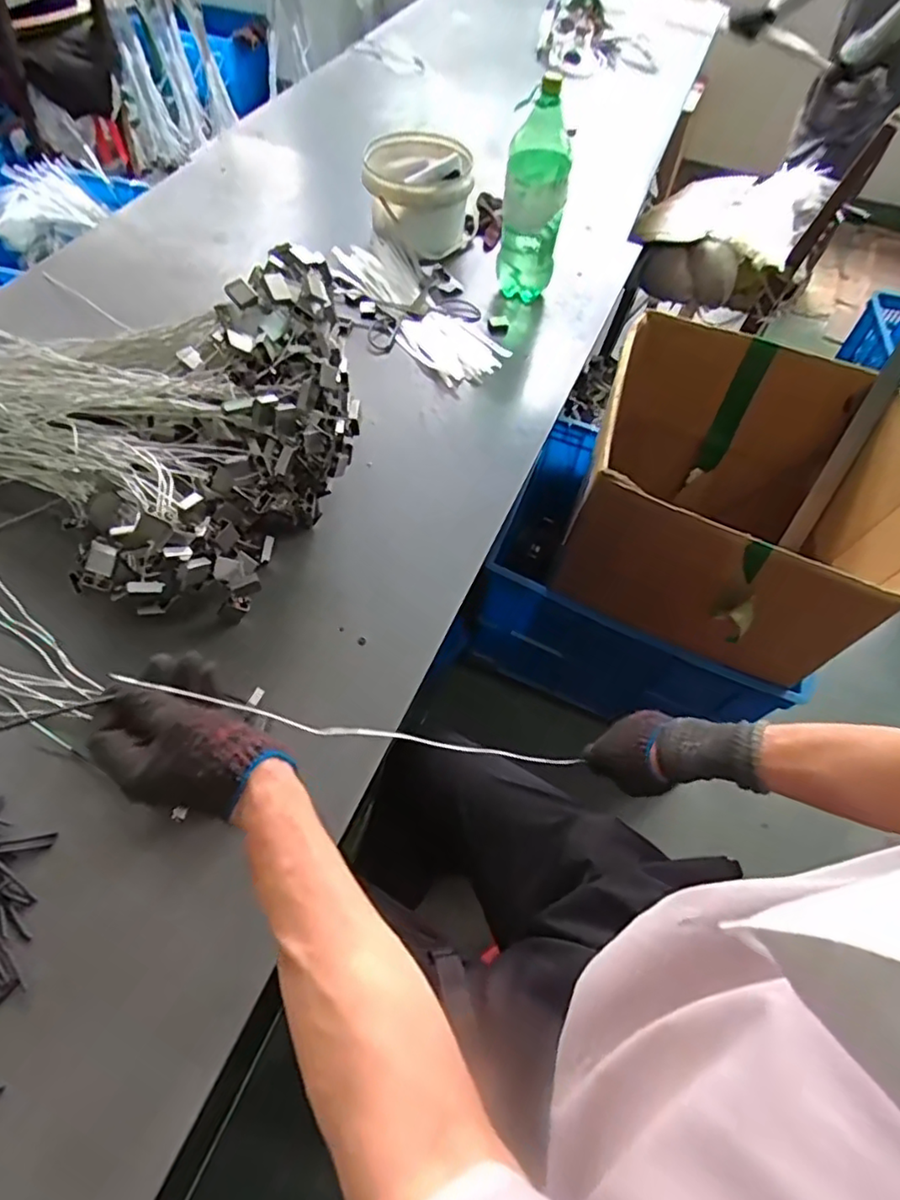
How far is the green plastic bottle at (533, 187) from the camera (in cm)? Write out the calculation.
Edges: (555, 71), (522, 303)
Physical size ≈ 38.0 cm
Apparent size = √((555 - 522)² + (303 - 71)²) = 234 px
Focal length ≈ 610 px
Distance = focal length · physical size / apparent size = 610 · 38.0 / 234 = 99.1 cm
